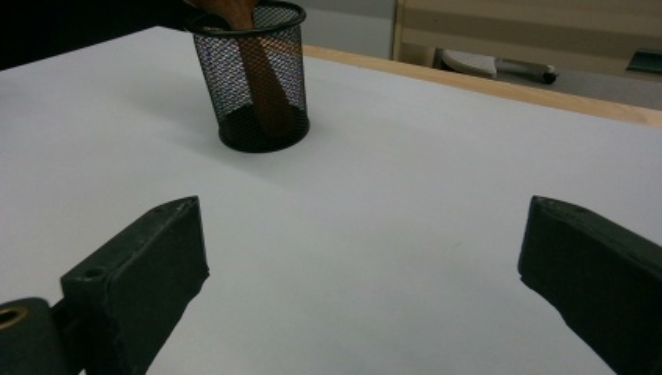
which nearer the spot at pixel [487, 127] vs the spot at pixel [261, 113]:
spot at pixel [261, 113]
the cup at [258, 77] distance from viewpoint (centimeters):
24.8
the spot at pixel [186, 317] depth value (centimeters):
17.2
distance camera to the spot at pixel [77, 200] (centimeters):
24.3
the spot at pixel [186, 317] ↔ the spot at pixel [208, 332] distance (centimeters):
1.5
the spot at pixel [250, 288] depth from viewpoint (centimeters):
18.5
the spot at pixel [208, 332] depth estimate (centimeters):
16.6
